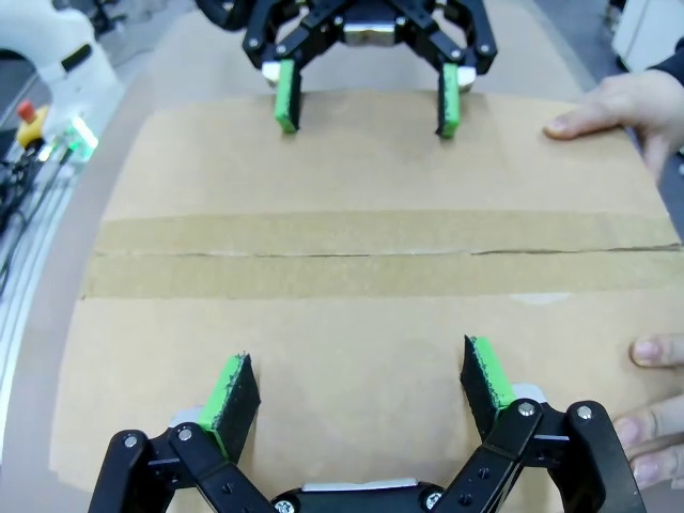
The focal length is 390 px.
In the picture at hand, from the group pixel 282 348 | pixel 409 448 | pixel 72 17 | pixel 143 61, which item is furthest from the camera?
pixel 143 61

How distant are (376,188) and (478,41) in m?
0.11

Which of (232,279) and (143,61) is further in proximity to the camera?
(143,61)

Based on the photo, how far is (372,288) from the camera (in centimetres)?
16.9

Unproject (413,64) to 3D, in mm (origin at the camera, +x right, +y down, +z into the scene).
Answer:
(84, -238, 420)

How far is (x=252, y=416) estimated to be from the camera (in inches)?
5.23

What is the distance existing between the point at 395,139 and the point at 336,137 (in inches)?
1.35

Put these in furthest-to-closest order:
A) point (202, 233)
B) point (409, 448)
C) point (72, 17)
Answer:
1. point (72, 17)
2. point (202, 233)
3. point (409, 448)

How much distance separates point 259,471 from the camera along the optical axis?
13.2cm

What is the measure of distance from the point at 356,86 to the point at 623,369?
0.37 metres

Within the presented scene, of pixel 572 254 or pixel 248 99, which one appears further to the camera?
pixel 248 99

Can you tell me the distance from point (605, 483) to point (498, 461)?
2.6cm

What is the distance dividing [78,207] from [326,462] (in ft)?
1.21

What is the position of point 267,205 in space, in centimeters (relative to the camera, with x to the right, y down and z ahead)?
(-3.8, -3.0, 19.4)

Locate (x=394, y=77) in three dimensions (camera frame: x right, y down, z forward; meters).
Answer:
(0.060, -0.212, 0.406)

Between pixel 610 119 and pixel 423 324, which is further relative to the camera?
pixel 610 119

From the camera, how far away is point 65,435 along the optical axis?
5.41 inches

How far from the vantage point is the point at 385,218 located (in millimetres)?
187

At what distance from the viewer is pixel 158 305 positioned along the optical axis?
0.555 ft

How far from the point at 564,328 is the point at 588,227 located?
63 millimetres

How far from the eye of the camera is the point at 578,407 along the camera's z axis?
0.277 ft

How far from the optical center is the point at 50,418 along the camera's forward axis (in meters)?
0.24

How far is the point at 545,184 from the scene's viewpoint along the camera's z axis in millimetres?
193
